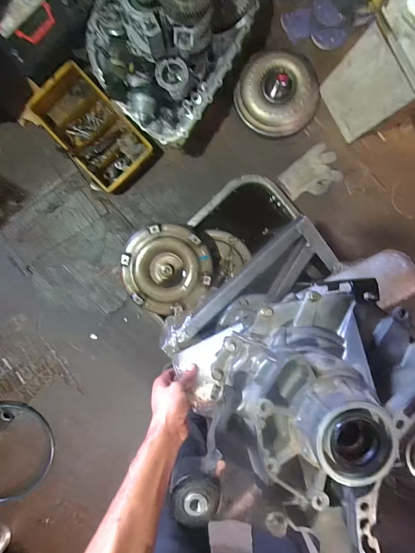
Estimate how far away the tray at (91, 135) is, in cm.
97.0
